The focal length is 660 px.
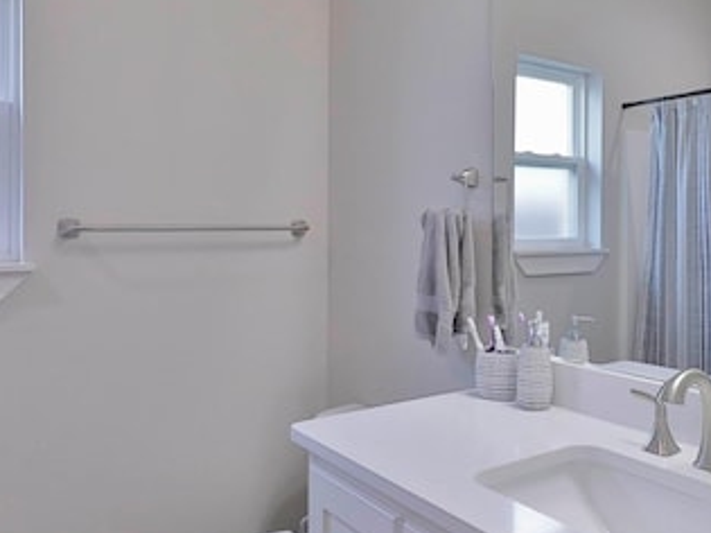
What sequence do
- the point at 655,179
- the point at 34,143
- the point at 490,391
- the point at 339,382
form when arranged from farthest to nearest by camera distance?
1. the point at 339,382
2. the point at 34,143
3. the point at 490,391
4. the point at 655,179

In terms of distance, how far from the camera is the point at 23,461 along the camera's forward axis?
6.13 ft

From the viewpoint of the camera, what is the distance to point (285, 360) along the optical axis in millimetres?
2202

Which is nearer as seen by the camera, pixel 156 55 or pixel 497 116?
pixel 497 116

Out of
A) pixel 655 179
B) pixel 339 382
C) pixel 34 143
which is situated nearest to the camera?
pixel 655 179

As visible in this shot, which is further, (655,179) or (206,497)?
(206,497)

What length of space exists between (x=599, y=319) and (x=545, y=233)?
227 millimetres

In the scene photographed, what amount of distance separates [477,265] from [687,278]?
54 cm

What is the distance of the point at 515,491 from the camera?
1046 mm

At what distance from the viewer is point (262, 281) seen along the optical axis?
2143 millimetres

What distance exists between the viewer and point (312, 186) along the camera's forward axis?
7.23 feet

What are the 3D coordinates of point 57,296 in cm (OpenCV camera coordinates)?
(-77, 7, 188)

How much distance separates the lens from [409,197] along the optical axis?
1.83m

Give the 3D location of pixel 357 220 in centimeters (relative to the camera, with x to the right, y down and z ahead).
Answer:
(2, -15, 206)

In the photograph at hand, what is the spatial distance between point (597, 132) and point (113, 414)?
150 cm

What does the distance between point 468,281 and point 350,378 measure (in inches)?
28.0

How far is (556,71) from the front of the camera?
1.34m

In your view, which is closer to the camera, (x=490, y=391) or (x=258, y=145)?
(x=490, y=391)

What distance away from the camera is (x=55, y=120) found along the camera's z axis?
6.00 feet

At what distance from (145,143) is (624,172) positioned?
133 cm

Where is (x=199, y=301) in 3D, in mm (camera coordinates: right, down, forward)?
(-447, 97, 2056)

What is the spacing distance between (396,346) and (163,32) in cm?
112

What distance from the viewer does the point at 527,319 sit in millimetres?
1466
